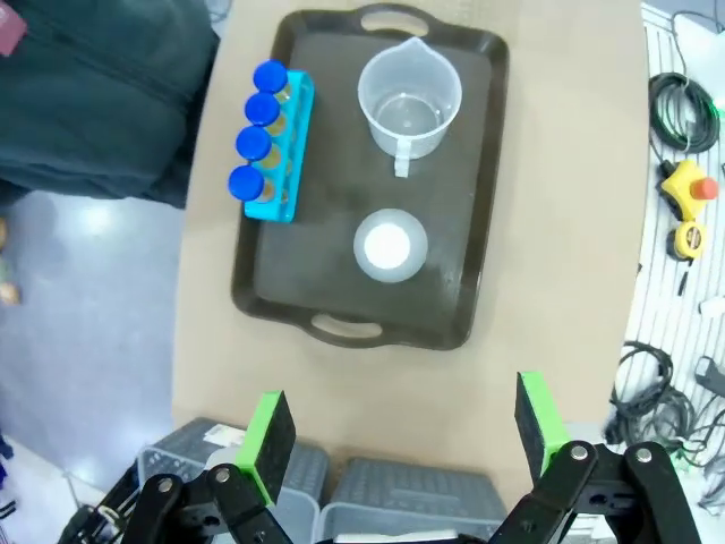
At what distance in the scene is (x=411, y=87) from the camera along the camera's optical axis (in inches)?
17.24

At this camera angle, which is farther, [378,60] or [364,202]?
[364,202]

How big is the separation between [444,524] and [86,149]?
617 mm

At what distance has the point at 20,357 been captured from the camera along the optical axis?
159.6 centimetres

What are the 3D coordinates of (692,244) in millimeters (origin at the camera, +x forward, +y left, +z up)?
(532, -548, 57)

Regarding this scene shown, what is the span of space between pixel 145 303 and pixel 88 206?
51.5 cm

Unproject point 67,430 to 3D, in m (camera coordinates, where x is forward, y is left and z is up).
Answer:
(1.585, 1.496, -0.762)

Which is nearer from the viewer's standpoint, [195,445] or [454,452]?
[195,445]

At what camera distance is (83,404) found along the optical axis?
1.559 metres

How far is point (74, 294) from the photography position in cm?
152.2

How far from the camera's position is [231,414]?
522 millimetres

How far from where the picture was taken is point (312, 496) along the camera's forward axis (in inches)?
15.28

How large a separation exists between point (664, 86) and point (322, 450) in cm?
80.7

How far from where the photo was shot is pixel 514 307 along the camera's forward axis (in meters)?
0.478

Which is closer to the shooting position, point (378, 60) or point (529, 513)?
point (529, 513)

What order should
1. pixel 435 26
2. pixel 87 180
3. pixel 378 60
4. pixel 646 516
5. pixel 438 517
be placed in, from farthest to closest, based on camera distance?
pixel 87 180 → pixel 435 26 → pixel 438 517 → pixel 378 60 → pixel 646 516

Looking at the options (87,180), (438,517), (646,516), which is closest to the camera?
(646,516)

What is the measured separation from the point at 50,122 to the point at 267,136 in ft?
0.801

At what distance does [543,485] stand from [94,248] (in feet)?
6.100

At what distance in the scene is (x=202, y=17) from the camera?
0.476 m

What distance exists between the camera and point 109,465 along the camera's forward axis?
5.143 ft

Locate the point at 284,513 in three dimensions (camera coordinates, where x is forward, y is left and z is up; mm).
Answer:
(520, 115, -340)

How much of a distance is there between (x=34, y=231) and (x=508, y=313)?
207.3 cm
